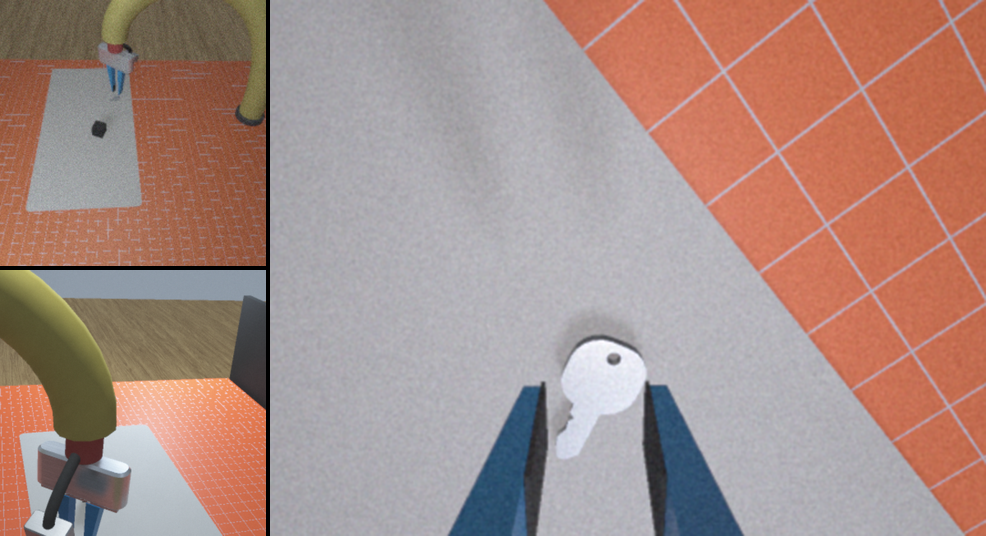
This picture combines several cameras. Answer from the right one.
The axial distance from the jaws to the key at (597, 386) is 1.9 centimetres.
